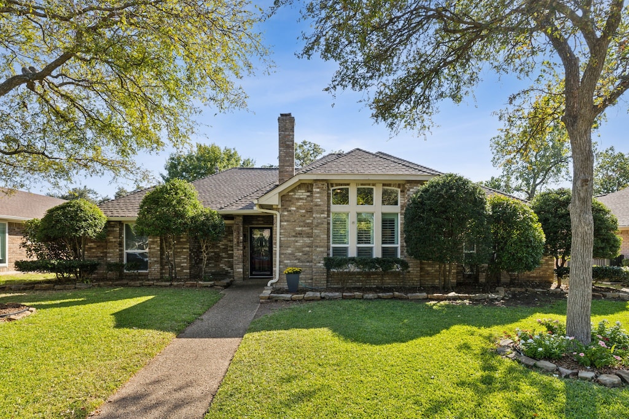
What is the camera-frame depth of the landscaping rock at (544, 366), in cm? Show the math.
Edges: (535, 362), (556, 369)
Physical size parallel to the image plane ≈ 30.4 cm
Size in the image = √((556 - 535)² + (369 - 362)²) = 22 px
Focal length ≈ 320 px
Depth = focal length · physical size / size in the image = 320 · 30.4 / 22 = 442.2 cm
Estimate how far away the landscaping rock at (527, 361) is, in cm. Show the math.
Edges: (518, 358), (534, 365)
Physical size parallel to the image plane ≈ 25.6 cm
Size in the image = √((534 - 518)² + (365 - 358)²) = 17 px
Depth = focal length · physical size / size in the image = 320 · 25.6 / 17 = 481.9 cm
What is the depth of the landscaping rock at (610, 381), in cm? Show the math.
Edges: (597, 379), (621, 381)
Physical size parallel to the image plane ≈ 31.3 cm
Size in the image = √((621 - 597)² + (381 - 379)²) = 24 px
Depth = focal length · physical size / size in the image = 320 · 31.3 / 24 = 417.3 cm
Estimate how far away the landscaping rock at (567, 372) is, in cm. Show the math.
Edges: (558, 370), (577, 374)
Physical size parallel to the image plane ≈ 26.6 cm
Size in the image = √((577 - 558)² + (374 - 370)²) = 19 px
Depth = focal length · physical size / size in the image = 320 · 26.6 / 19 = 448.0 cm
